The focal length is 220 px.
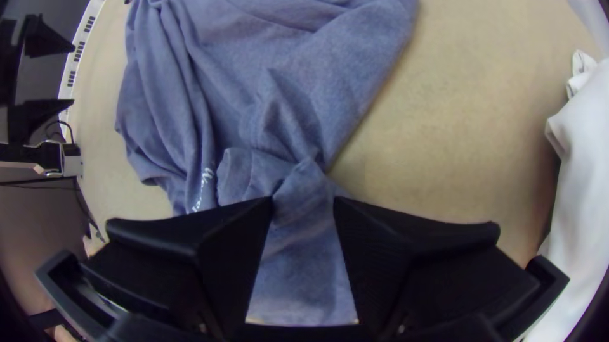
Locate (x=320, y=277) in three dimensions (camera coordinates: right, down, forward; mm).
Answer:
(11, 97, 138)

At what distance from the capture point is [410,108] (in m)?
0.136

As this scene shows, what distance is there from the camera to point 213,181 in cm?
14.5

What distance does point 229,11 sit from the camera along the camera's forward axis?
149mm

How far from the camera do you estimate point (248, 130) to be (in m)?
0.146

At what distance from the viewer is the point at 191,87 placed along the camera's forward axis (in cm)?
16.0

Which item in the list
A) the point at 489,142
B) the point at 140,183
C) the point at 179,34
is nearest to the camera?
the point at 489,142

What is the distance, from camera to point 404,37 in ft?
0.405

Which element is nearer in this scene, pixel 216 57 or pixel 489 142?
pixel 489 142

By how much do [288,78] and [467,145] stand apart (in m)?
0.136

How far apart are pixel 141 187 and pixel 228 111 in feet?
0.601

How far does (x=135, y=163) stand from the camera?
16.5 centimetres

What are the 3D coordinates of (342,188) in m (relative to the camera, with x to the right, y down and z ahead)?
(0.025, 0.030, 0.146)

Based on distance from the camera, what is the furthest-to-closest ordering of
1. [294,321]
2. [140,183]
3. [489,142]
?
[140,183] > [294,321] > [489,142]

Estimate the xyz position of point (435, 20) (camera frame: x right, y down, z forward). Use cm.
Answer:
(10.2, -9.7, 12.7)

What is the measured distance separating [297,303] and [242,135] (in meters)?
0.139

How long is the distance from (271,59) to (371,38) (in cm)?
7.2

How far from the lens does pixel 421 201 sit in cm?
13.5

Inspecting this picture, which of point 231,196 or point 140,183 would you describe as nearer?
point 231,196

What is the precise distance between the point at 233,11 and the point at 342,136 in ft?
0.440

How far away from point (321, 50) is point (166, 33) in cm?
16.6

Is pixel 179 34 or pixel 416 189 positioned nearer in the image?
pixel 416 189

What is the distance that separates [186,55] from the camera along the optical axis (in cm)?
16.3
